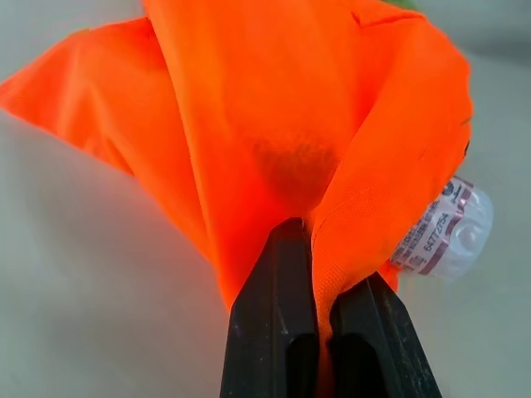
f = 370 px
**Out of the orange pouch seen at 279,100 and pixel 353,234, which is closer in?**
pixel 353,234

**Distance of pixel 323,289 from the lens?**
6.3cm

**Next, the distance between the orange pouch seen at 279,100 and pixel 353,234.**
5.7cm

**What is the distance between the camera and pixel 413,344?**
6.0cm

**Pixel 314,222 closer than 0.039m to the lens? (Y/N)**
N

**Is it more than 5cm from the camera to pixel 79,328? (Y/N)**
Y

